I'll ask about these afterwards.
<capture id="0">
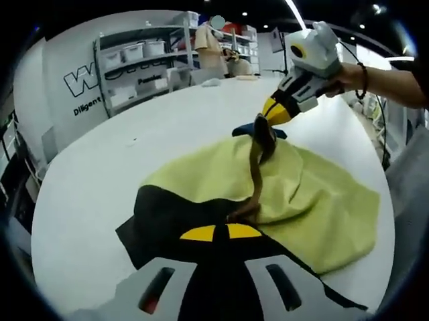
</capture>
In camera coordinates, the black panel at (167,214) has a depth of 0.11 m.
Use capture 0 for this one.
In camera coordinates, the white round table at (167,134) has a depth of 0.34 m.
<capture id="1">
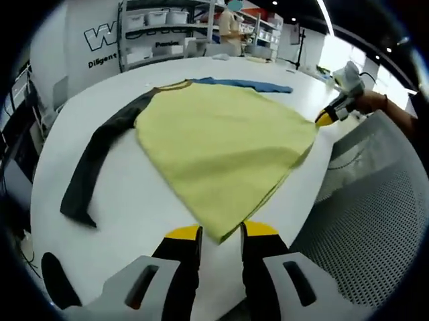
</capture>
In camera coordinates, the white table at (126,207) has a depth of 0.14 m.
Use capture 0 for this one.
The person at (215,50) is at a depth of 1.18 m.
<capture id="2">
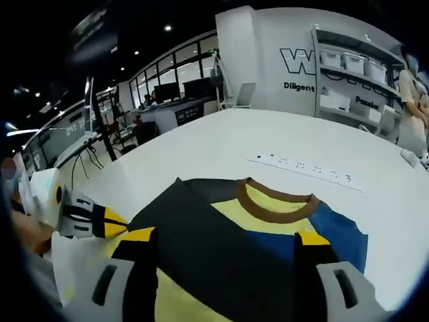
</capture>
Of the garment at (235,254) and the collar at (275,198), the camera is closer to the garment.
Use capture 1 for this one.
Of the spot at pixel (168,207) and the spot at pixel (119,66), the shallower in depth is the spot at pixel (168,207).
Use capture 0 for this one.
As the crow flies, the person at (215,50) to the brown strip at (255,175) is 1.57 m.
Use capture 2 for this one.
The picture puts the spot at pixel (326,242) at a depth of 0.07 m.
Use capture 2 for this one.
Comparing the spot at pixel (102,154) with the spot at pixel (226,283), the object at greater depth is the spot at pixel (102,154).
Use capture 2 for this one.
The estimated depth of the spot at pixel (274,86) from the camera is 1.98 m.
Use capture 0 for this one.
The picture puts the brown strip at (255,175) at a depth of 0.17 m.
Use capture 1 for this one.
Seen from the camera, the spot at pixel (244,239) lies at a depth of 0.08 m.
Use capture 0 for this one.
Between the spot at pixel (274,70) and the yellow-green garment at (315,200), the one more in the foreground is the yellow-green garment at (315,200).
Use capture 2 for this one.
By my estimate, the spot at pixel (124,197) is 0.26 m from the camera.
